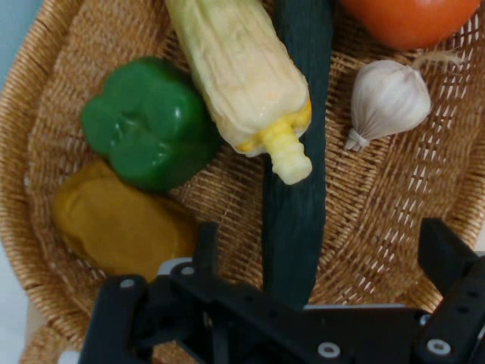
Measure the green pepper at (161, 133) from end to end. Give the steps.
Physical size ≈ 7.6 cm
Endpoints: (108, 77), (197, 171)
Size in pixels = √((197 − 108)² + (171 − 77)²) = 129 px
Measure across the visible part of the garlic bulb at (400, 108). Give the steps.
Physical size ≈ 4.4 cm
Endpoints: (352, 102), (428, 113)
Size in pixels = √((428 − 352)² + (113 − 102)²) = 77 px
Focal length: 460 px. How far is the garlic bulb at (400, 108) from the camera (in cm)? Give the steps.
Distance from the camera = focal length × physical size ÷ size in pixels = 460 × 4.4 ÷ 77 = 26.3 cm
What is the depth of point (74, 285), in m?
0.266
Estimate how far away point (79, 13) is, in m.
0.280
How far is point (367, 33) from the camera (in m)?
0.314
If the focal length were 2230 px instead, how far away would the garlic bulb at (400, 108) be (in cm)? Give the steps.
Distance from the camera = focal length × physical size ÷ size in pixels = 2230 × 4.4 ÷ 77 = 127.4 cm
